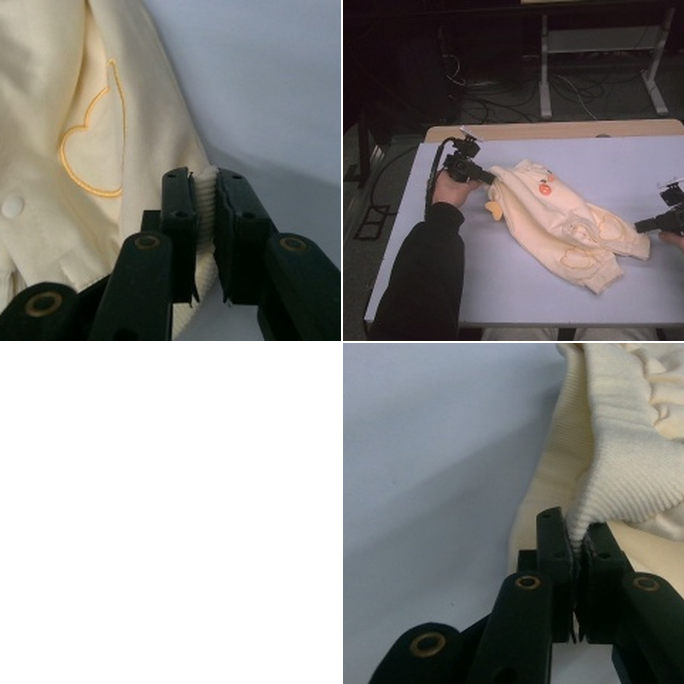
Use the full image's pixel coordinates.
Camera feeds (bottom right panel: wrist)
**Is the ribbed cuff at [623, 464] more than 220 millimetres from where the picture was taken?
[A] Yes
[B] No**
[B]

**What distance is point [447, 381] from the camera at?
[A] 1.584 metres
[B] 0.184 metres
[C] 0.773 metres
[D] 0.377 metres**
[B]

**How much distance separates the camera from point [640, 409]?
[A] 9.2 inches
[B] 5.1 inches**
[B]

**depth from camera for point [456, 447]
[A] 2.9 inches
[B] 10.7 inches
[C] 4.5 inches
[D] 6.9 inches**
[D]

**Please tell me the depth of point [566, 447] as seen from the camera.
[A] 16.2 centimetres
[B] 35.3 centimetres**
[A]

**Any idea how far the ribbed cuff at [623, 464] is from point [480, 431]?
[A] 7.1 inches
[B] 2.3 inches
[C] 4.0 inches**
[C]

